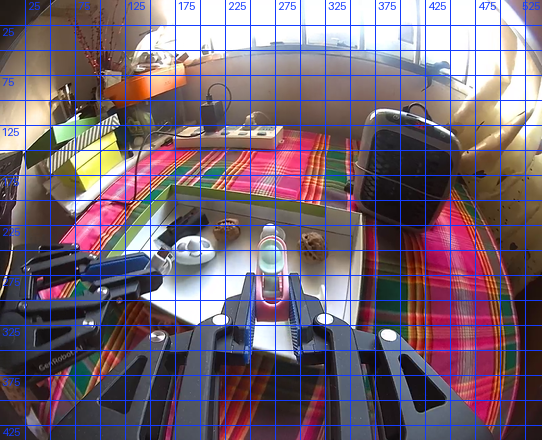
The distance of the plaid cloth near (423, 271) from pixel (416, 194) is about 85 mm.
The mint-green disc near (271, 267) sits 113 mm from the camera.
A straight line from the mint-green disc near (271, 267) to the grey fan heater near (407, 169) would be 174 mm long.
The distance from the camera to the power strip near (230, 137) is 392 mm.
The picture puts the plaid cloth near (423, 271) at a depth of 182 mm.
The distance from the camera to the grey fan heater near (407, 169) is 175 mm.
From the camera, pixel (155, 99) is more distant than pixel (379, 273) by 260 mm.
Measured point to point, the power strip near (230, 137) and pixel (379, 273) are 361 mm apart.
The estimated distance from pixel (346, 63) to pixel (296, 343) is 534 mm.
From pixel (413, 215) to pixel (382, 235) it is 46 mm.
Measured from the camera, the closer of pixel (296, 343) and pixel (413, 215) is pixel (296, 343).
